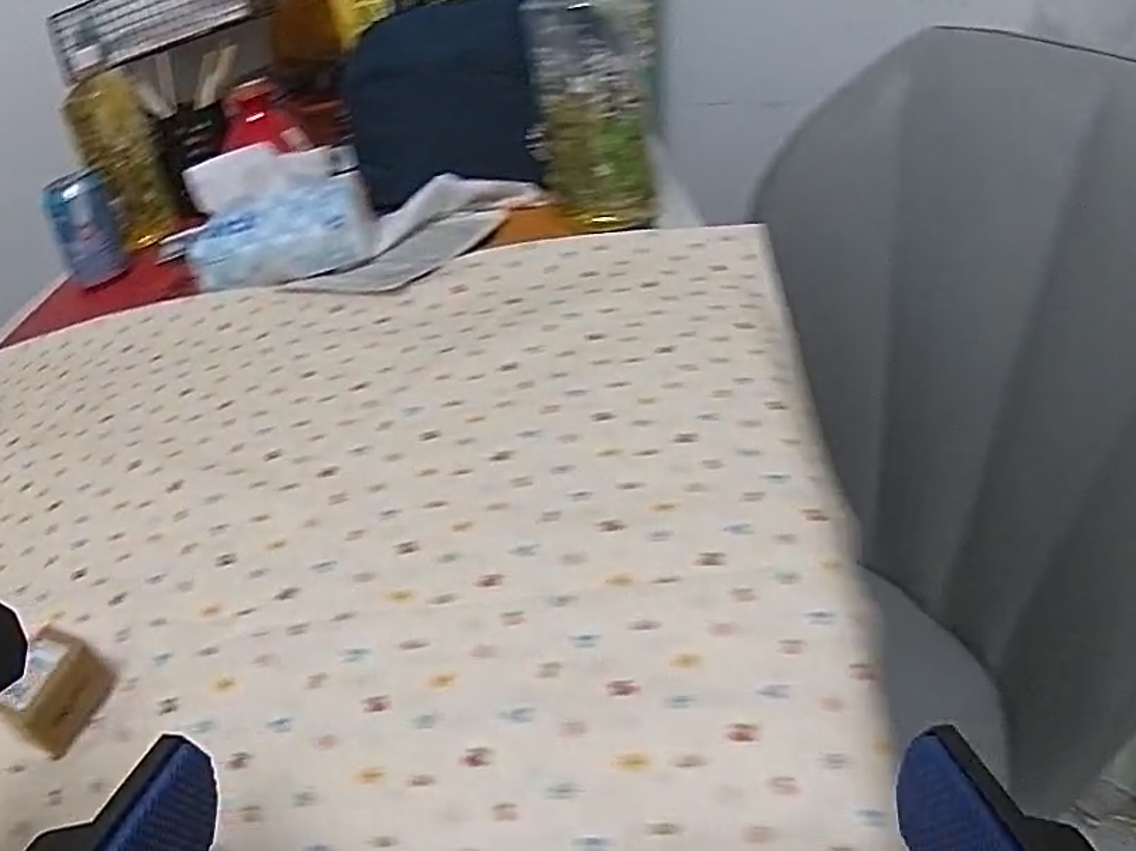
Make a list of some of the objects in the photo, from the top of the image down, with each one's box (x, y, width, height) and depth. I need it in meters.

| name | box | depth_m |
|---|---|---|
| clear plastic bottle | [63, 68, 116, 187] | 0.762 |
| blue soda can | [44, 170, 86, 119] | 0.708 |

